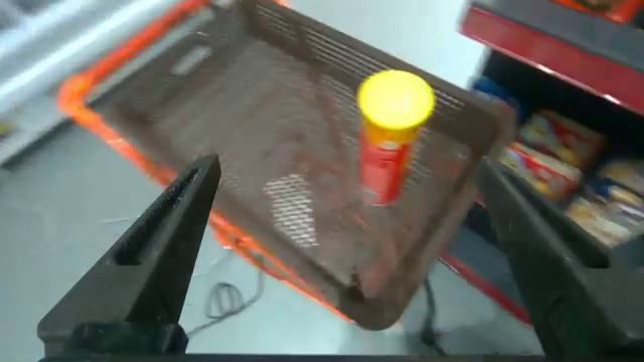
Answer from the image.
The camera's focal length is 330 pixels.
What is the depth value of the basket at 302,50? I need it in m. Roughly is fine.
The camera is 0.64 metres from the basket at 302,50.

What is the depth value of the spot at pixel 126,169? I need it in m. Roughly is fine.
The camera is 1.52 metres from the spot at pixel 126,169.

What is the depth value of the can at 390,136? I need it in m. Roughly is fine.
The camera is 0.36 metres from the can at 390,136.

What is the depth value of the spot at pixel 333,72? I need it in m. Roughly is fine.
The camera is 0.62 metres from the spot at pixel 333,72.

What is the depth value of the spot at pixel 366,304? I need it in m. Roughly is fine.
The camera is 0.44 metres from the spot at pixel 366,304.

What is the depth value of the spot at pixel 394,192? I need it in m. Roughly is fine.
The camera is 0.50 metres from the spot at pixel 394,192.

